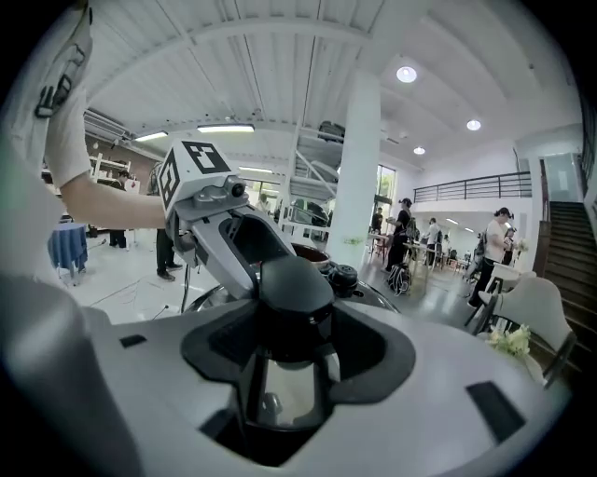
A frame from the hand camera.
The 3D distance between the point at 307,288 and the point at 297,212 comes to 1.226 metres.
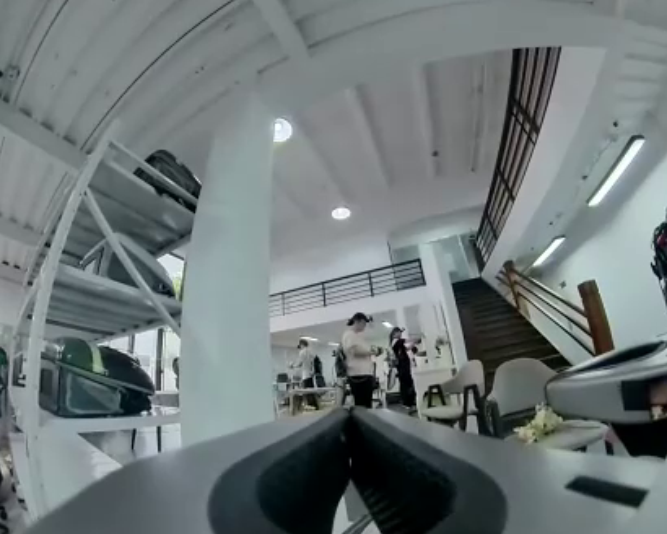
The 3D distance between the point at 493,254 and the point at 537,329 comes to 1.924 metres.
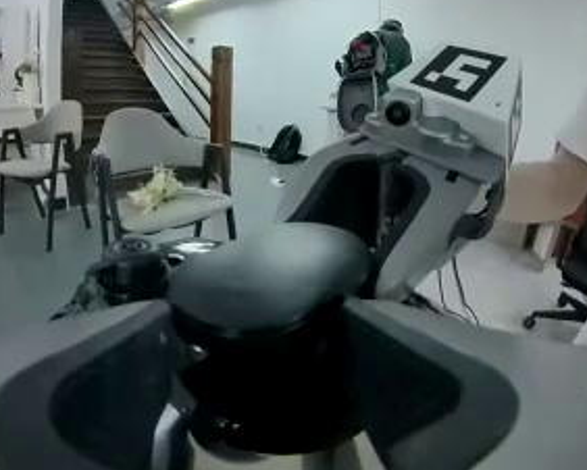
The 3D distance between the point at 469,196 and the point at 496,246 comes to 2.742 metres.
